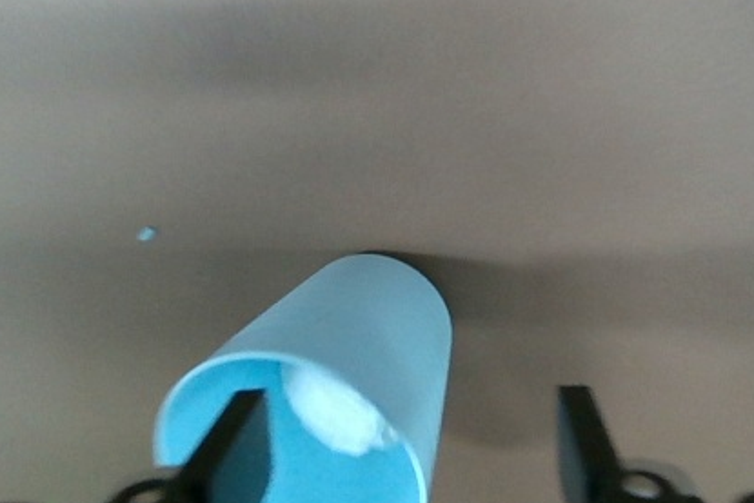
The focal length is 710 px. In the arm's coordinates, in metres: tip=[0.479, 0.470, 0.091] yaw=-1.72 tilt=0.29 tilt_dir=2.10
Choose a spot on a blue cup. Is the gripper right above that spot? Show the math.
Blue cup: pixel (349, 356)
Going straight down, the gripper lands at: (414, 411)
Gap right in the image ≈ -0.018 m
Gap up in the image ≈ 0.007 m
Image right, in the arm's axes = (cos(yaw), sin(yaw)) = (cos(-1.72), sin(-1.72)) = (-0.149, -0.989)
Image up, in the arm's axes = (-sin(yaw), cos(yaw)) = (0.989, -0.149)
Move = gap right * image right + gap up * image up = -0.018 * (-0.149, -0.989) + 0.007 * (0.989, -0.149) = (0.010, 0.017) m
Goal = tip + move = (0.479, 0.470) + (0.010, 0.017) = (0.489, 0.487) m
Length of the move = sqrt(0.010^2 + 0.017^2) = 0.01972 m
Lined up (within 0.02 m)? 0.01972 < 0.02, so yes
